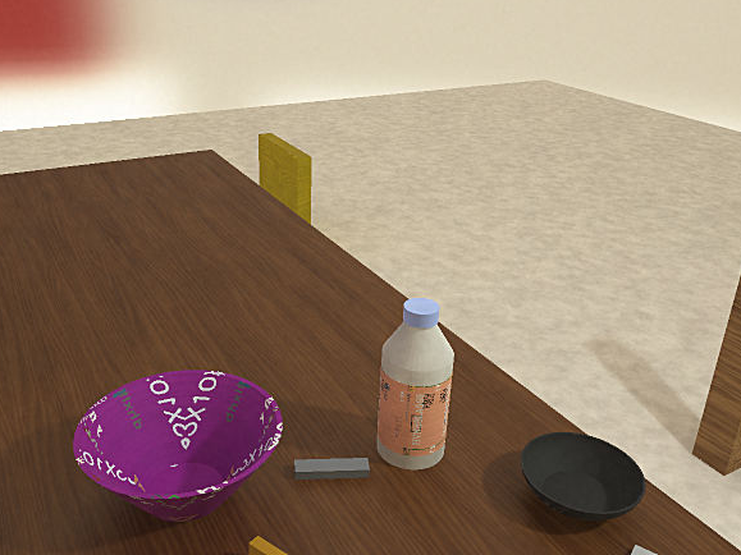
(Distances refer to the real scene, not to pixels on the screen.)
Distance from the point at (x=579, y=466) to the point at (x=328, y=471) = 22 cm
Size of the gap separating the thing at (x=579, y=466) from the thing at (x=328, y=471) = 13 cm
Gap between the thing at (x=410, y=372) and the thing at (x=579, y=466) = 7 cm
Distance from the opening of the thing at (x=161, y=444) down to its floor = 6 cm
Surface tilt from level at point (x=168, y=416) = 55°
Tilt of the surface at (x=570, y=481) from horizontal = 0°
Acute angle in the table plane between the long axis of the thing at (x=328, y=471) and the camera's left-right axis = 6°
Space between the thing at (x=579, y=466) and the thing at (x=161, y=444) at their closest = 20 cm
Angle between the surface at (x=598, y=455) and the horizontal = 52°
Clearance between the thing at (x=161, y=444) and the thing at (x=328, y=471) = 4 cm
